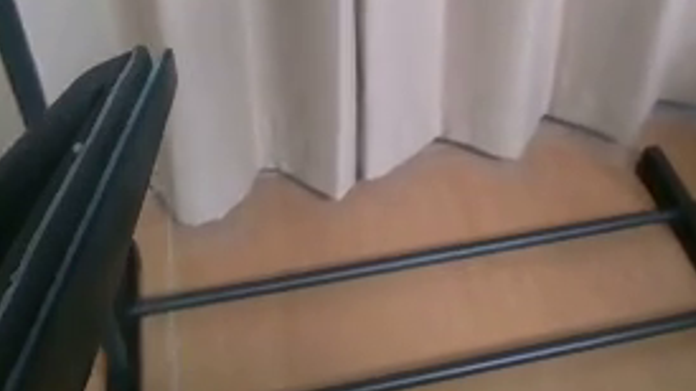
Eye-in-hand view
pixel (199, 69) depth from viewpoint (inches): 38.4
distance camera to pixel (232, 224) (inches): 46.0
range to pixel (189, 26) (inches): 36.4
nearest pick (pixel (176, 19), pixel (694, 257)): pixel (176, 19)
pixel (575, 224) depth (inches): 44.9
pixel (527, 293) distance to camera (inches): 42.5
